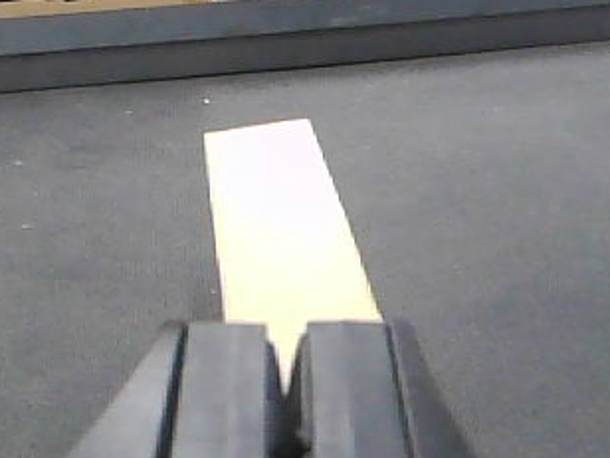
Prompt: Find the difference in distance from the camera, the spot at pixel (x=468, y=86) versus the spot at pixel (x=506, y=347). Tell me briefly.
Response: That's about 35.6 cm.

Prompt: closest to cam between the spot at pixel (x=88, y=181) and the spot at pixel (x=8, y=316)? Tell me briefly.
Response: The spot at pixel (x=8, y=316) sits closer.

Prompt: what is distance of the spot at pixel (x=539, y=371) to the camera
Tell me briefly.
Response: 54.5 cm from the camera.

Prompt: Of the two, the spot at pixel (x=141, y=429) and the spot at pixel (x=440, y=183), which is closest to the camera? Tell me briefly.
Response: I'd say the spot at pixel (x=141, y=429).

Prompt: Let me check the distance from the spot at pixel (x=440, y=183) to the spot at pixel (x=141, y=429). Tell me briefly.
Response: I get 66.3 cm.

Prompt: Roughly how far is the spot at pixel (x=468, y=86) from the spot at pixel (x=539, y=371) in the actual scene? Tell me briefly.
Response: approx 43.1 cm

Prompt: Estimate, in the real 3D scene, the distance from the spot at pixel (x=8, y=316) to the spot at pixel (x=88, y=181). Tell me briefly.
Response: ~18.2 cm

